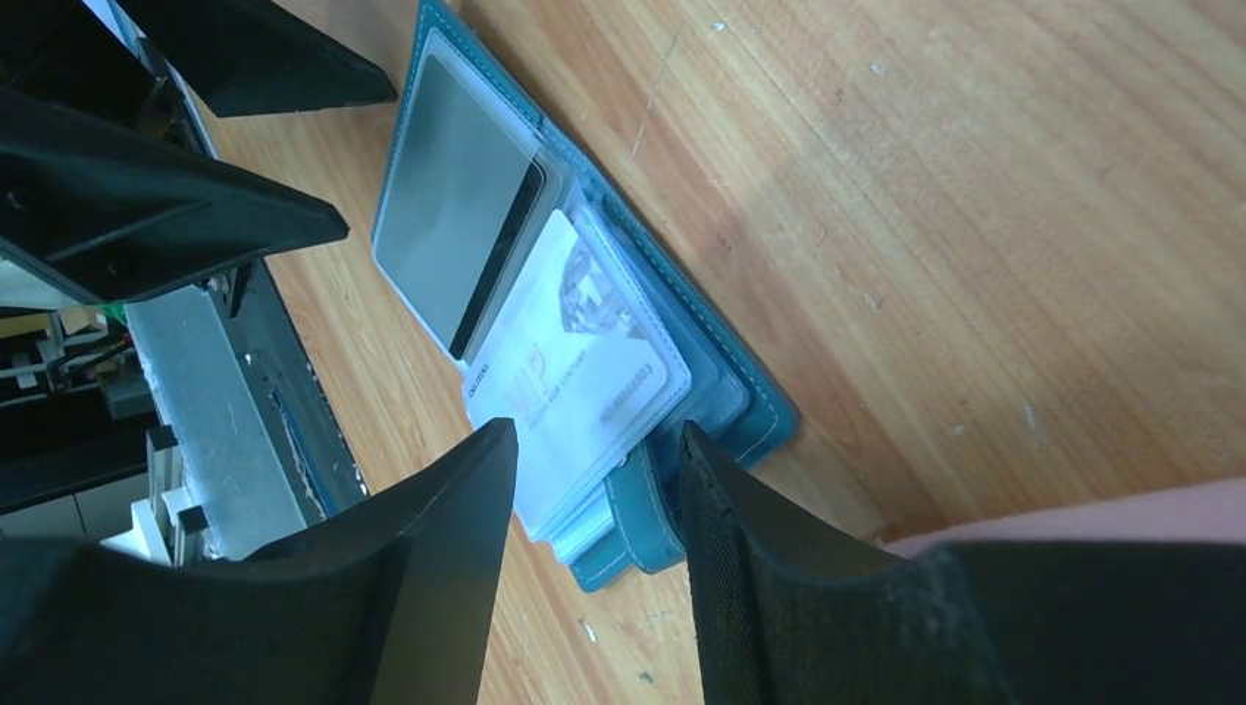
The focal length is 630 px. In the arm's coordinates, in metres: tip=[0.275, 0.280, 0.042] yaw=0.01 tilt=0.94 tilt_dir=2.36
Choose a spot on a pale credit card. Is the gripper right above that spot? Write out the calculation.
Pale credit card: at (569, 373)
Going straight down, the gripper lands at: (619, 421)
Error right in the image ≈ -0.019 m
Error up in the image ≈ 0.008 m
Image right, in the arm's axes = (cos(yaw), sin(yaw)) = (cos(0.01), sin(0.01)) = (1.000, 0.010)
Image up, in the arm's axes = (-sin(yaw), cos(yaw)) = (-0.010, 1.000)
Move = error right × image right + error up × image up = -0.019 × (1.000, 0.010) + 0.008 × (-0.010, 1.000) = (-0.019, 0.008) m
Goal = tip + move = (0.275, 0.280) + (-0.019, 0.008) = (0.256, 0.288) m
Distance to move = √((-0.019)² + 0.008²) = 0.021 m
Lined up (within 0.02 m)? 0.021 ≥ 0.02, so no
